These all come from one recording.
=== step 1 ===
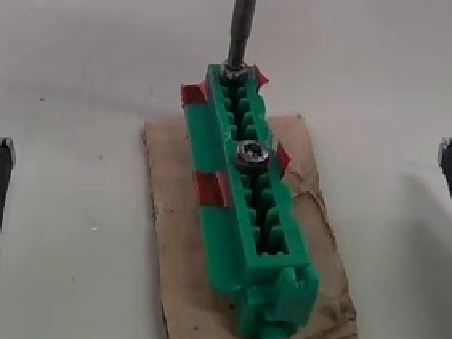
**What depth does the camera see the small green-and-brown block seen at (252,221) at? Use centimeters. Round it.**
Approximately 9 centimetres.

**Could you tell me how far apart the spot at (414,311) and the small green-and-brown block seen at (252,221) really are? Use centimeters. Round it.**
Approximately 3 centimetres.

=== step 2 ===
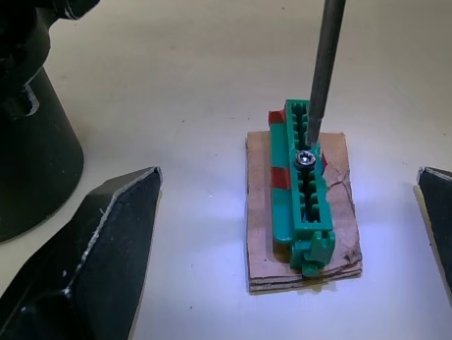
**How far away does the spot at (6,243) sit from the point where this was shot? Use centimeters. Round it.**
Approximately 10 centimetres.

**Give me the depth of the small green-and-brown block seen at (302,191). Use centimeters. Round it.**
Approximately 9 centimetres.

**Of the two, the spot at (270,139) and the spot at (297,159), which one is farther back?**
The spot at (270,139).

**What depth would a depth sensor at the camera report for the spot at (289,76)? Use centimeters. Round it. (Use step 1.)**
Approximately 13 centimetres.

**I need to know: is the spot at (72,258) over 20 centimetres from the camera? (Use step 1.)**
No.

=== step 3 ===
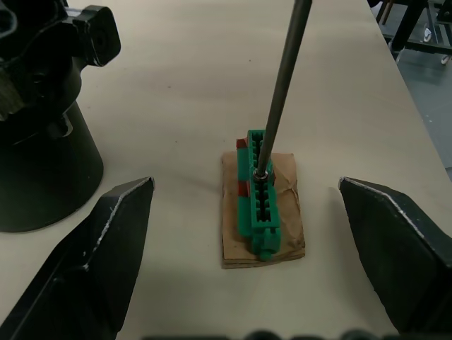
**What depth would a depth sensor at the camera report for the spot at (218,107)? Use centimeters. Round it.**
Approximately 14 centimetres.

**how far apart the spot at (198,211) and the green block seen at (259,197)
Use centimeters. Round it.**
Approximately 2 centimetres.

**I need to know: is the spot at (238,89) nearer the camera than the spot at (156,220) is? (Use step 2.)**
No.

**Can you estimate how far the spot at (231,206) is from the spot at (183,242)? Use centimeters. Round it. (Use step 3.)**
Approximately 2 centimetres.

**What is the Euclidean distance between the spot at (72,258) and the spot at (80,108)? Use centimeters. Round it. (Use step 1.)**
Approximately 3 centimetres.

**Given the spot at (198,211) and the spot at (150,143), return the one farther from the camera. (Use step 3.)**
The spot at (150,143).

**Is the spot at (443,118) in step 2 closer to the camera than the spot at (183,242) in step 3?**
No.

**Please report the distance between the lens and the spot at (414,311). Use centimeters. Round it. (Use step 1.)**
Approximately 10 centimetres.

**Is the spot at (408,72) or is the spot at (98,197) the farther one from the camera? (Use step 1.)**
The spot at (408,72).

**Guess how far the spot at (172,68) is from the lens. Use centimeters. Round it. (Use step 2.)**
Approximately 14 centimetres.

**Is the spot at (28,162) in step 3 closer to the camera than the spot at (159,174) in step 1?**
Yes.

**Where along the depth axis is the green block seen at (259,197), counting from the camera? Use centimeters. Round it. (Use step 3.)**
Approximately 9 centimetres.

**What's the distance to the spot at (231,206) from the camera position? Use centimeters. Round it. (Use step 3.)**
Approximately 10 centimetres.

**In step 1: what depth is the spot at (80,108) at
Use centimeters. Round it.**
Approximately 12 centimetres.

